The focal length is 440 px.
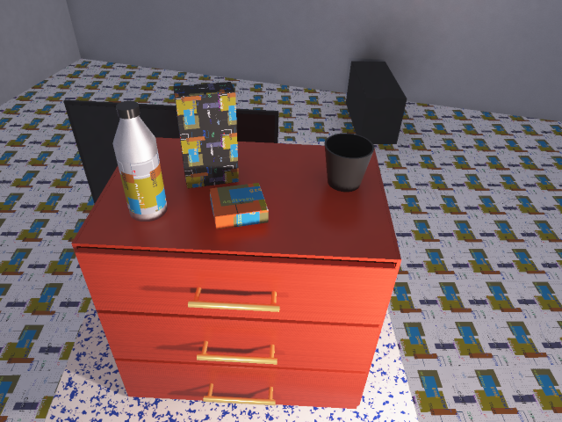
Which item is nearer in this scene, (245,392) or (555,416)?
(245,392)

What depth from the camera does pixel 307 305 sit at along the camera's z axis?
2.324ft

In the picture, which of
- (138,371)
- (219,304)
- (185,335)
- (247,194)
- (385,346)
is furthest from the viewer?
(385,346)

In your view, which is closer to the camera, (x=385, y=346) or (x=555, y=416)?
(x=385, y=346)

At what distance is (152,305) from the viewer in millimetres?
725

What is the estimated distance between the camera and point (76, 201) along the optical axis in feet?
8.697

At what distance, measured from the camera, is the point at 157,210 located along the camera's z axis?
2.290ft

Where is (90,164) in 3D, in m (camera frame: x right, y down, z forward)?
(-0.514, -0.125, 1.186)

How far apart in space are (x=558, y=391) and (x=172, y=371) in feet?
5.557

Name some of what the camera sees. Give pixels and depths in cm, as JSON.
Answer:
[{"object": "box", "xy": [207, 133], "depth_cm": 71.6}, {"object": "cup", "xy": [347, 168], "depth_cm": 73.7}, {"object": "bottle", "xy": [139, 164], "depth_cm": 63.5}]

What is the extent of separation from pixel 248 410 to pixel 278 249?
440 millimetres

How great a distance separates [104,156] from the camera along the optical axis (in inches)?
45.97

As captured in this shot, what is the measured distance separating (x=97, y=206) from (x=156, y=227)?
119 millimetres

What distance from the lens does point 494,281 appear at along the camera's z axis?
88.59 inches

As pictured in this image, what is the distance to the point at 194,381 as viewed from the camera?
86.9cm

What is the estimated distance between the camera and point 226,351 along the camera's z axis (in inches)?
31.47

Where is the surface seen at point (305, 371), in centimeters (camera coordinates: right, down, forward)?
(4.6, 30.4, 83.1)

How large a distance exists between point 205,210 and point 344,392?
0.465 m
